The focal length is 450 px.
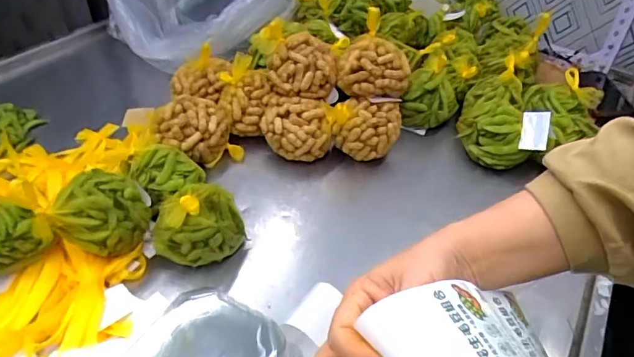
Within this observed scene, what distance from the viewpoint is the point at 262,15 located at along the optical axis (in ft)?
2.780

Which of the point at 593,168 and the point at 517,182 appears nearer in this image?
the point at 593,168

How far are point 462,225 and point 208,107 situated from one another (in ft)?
1.499

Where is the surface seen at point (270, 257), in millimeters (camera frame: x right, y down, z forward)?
(-61, 104, 593)

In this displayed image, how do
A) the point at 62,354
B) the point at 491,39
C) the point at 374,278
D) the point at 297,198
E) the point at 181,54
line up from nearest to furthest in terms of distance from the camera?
1. the point at 374,278
2. the point at 62,354
3. the point at 297,198
4. the point at 181,54
5. the point at 491,39

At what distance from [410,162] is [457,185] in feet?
0.276

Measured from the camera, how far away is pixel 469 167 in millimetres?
738

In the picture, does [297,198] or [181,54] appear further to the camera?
[181,54]

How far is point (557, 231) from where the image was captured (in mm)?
329

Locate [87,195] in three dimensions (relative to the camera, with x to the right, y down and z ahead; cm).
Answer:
(-25.8, 1.9, 51.1)

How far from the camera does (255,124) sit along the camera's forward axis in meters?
0.721

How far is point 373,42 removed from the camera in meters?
0.679

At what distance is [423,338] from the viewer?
0.258m

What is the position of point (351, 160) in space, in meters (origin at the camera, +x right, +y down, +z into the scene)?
(0.056, -0.028, 0.725)

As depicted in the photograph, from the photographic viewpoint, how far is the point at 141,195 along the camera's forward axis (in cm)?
57.1

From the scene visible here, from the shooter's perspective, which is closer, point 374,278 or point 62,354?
point 374,278

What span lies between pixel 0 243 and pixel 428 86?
0.636 metres

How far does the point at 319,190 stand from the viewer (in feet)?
2.219

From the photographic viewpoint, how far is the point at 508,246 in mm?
330

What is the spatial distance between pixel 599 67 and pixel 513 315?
2.698ft

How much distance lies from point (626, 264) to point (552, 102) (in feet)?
1.674

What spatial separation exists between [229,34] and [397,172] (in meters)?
0.376

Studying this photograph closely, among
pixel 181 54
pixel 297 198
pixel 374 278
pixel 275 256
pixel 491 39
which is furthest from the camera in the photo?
pixel 491 39
